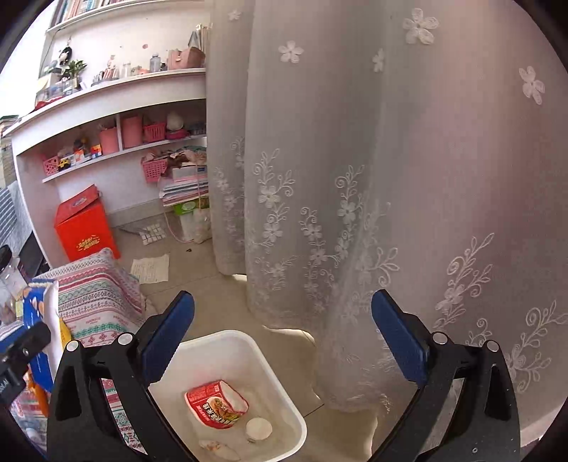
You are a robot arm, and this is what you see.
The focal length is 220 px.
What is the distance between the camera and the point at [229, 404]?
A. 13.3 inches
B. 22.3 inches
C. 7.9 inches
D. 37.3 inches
A
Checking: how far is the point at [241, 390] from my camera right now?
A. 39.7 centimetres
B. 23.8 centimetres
A
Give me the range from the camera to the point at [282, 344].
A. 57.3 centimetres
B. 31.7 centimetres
A
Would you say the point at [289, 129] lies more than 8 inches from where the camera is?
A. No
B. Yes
B
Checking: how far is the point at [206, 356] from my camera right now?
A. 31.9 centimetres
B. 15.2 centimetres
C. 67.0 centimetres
A
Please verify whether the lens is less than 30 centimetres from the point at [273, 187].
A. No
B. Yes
A
